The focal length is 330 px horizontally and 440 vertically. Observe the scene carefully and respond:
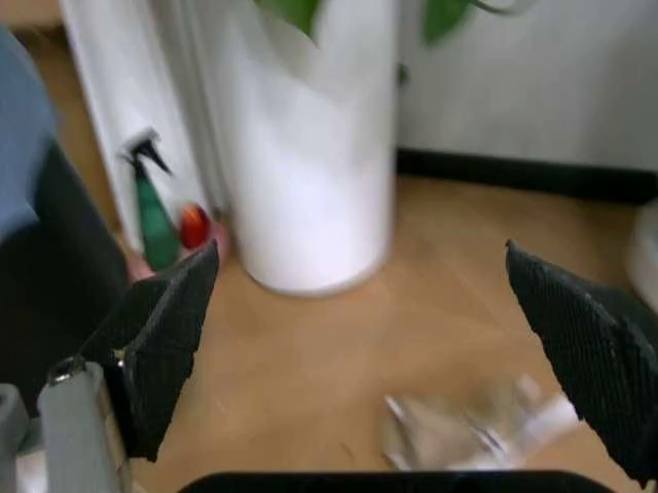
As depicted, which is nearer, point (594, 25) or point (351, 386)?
point (351, 386)

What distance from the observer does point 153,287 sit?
9.2 centimetres

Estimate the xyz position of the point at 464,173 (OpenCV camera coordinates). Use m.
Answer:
(0.391, -0.158, 0.927)

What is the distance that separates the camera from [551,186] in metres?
0.82

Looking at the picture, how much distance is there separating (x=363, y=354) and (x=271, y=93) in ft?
1.10

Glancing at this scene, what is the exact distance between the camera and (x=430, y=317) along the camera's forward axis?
57.5 cm

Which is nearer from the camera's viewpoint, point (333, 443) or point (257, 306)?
point (333, 443)

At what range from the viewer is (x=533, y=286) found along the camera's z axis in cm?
10.3

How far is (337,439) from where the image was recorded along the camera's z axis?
438mm

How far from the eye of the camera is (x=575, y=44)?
71.7cm

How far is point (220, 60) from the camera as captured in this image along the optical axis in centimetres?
50.8

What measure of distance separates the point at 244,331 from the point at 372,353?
23.2cm

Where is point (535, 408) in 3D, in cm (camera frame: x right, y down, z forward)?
(26.4, 15.0, 41.2)

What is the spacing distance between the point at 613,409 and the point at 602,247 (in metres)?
0.76

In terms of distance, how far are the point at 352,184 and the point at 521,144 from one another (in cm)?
53.4

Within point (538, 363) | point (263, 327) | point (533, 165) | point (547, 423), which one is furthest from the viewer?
point (533, 165)

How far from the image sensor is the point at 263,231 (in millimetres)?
612

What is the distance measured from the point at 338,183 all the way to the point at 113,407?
0.52 meters

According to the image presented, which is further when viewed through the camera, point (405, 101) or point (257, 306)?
point (405, 101)

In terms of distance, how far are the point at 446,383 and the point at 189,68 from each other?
0.75m

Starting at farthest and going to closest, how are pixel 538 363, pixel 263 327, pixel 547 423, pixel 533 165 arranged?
1. pixel 533 165
2. pixel 263 327
3. pixel 538 363
4. pixel 547 423

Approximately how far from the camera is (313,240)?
603 mm

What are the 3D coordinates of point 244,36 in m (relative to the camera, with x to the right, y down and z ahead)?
(-0.114, -0.227, 0.473)
